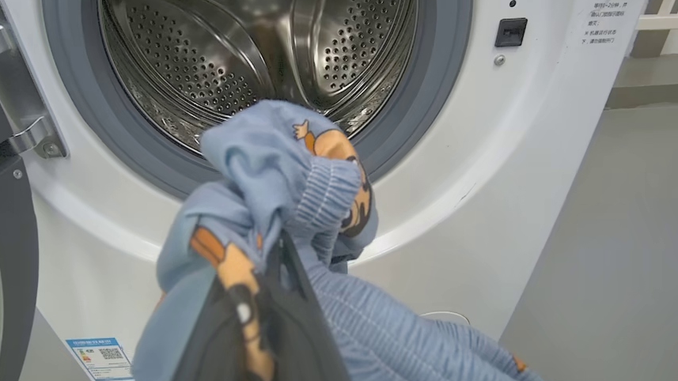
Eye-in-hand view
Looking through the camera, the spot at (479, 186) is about 37.7cm away.
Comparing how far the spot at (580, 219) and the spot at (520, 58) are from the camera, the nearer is the spot at (520, 58).
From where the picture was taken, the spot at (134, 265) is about 36.1cm away.
